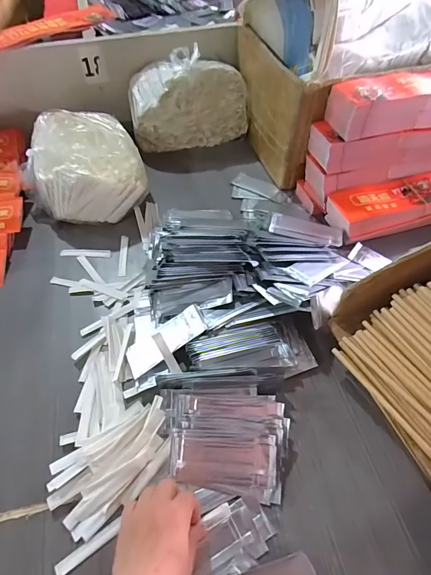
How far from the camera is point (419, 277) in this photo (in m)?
0.477

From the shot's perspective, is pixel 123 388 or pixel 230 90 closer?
pixel 123 388

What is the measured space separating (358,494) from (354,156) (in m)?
0.518

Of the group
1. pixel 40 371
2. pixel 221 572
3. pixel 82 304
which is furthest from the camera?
pixel 82 304

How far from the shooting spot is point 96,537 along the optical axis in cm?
39.6

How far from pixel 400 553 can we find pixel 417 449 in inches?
4.38

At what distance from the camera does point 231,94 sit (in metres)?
0.772

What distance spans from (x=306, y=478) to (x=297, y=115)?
56.2 cm

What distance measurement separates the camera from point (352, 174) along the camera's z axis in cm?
65.4

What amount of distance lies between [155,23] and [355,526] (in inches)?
59.43

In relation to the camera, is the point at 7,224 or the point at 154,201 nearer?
the point at 7,224

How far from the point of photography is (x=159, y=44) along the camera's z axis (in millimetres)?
763

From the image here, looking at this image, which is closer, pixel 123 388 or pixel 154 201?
pixel 123 388

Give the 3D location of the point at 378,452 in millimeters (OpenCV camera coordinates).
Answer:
(206, 208, 451)

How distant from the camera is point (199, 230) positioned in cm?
62.5

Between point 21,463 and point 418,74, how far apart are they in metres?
0.841

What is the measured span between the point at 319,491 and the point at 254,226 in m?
0.431

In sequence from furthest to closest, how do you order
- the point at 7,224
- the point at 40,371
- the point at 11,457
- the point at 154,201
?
the point at 154,201 → the point at 7,224 → the point at 40,371 → the point at 11,457

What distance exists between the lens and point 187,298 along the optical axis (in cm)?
52.4

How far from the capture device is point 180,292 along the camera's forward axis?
0.541 meters

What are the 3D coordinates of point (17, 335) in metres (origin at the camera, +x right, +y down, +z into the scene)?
(-0.306, 0.074, 0.554)

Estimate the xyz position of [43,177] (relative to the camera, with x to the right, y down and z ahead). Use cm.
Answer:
(-30.2, -19.3, 62.6)

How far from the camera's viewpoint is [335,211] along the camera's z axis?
64.5 cm
